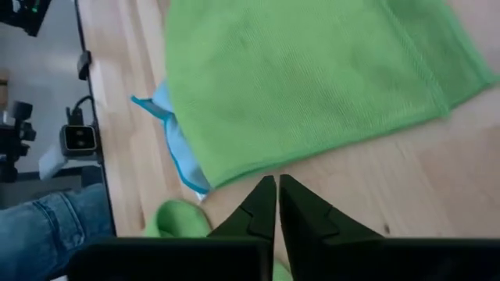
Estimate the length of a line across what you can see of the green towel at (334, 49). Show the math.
Actual size ≈ 20.0 cm
Endpoints: (171, 100), (451, 13)
Size in pixels = √((451 − 171)² + (100 − 13)²) = 293 px
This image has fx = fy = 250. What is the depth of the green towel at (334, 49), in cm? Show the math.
Distance = focal length × actual size / size in pixels = 250 × 20.0 / 293 = 17.1 cm
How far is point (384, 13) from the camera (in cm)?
16.0
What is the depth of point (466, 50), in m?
0.141
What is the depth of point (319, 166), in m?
0.193
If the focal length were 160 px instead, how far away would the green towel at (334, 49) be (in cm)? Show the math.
Distance = focal length × actual size / size in pixels = 160 × 20.0 / 293 = 10.9 cm
